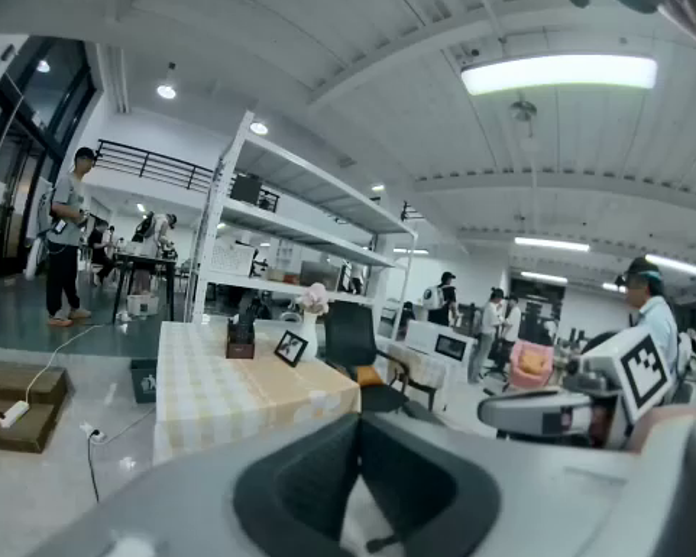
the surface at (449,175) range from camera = 2.8 m.
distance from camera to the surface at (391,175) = 2.9 m.
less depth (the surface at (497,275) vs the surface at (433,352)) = The surface at (433,352).
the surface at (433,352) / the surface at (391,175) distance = 2.4 m.
